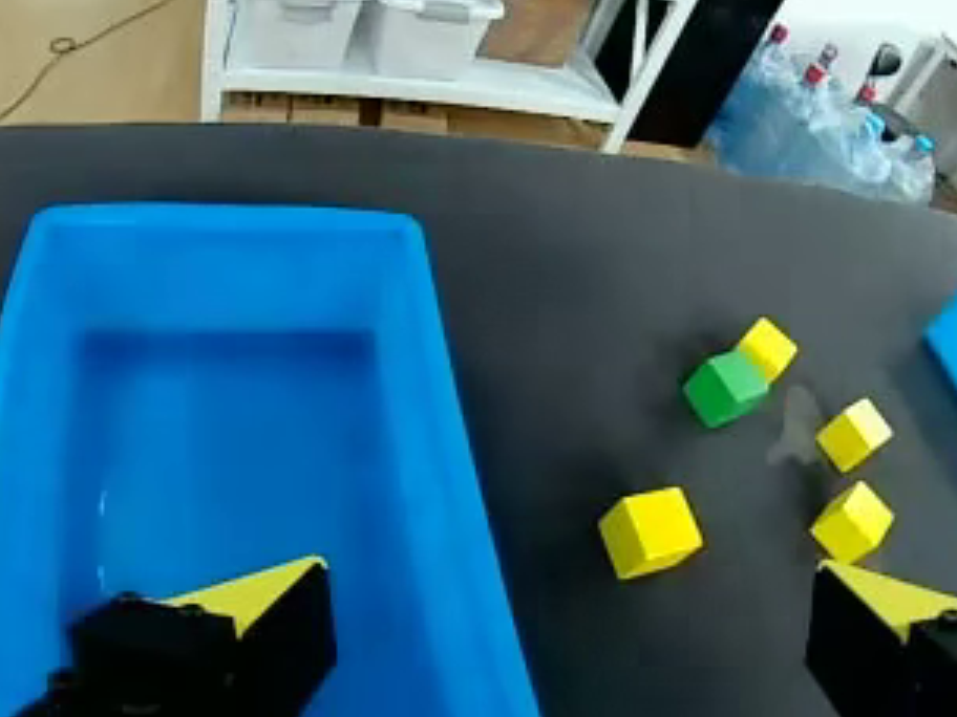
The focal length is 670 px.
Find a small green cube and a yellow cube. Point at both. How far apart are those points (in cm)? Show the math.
Small green cube: at (731, 385), depth ≈ 35.0 cm
Yellow cube: at (646, 533), depth ≈ 27.1 cm
Difference in the image plane ≈ 7.8 cm
Depth difference = 35.0 - 27.1 = 7.9 cm
Distance = √(difference in the image plane² + depth difference²) = √(7.8² + 7.9²) = 11.1 cm
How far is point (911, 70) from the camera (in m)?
2.630
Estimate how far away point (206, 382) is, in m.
0.262
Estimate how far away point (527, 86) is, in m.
1.649
